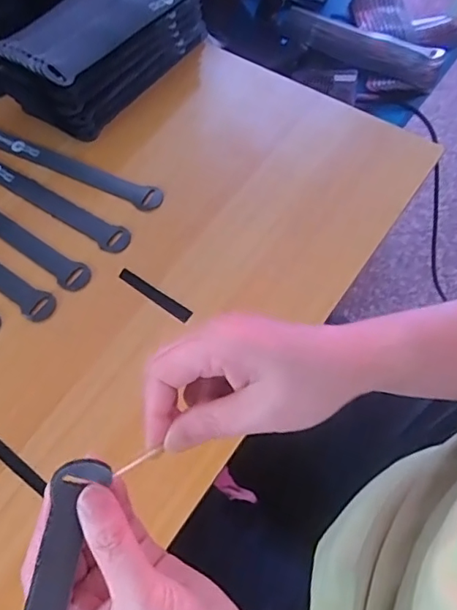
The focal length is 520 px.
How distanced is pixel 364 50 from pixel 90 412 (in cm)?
59.7

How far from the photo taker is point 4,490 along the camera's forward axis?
1.157 feet

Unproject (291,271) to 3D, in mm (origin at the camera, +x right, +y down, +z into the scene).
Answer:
(53, -30, 458)

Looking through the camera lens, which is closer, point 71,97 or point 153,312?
point 153,312

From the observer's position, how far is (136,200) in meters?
0.470

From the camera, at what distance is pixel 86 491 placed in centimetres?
23.1

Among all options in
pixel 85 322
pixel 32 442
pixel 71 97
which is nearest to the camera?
pixel 32 442

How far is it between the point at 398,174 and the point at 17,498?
0.426 metres

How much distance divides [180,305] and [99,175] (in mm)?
163

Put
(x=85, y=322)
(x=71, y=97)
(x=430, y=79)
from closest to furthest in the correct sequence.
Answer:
(x=85, y=322), (x=71, y=97), (x=430, y=79)

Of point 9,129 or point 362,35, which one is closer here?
point 9,129

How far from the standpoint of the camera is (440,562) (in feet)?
0.826

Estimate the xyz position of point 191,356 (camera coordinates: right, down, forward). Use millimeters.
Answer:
(-19, 25, 255)

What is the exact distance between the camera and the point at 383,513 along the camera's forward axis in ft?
1.212

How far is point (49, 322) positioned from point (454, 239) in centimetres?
98.1

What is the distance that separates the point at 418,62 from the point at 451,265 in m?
0.505

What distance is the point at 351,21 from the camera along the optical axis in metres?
0.751

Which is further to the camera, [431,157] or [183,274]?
[431,157]

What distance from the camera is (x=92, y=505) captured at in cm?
23.0

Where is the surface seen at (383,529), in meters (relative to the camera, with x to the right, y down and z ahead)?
(0.101, 0.148, 0.358)

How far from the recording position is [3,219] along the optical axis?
462 mm

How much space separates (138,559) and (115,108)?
0.433 m

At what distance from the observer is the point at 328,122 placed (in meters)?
0.523
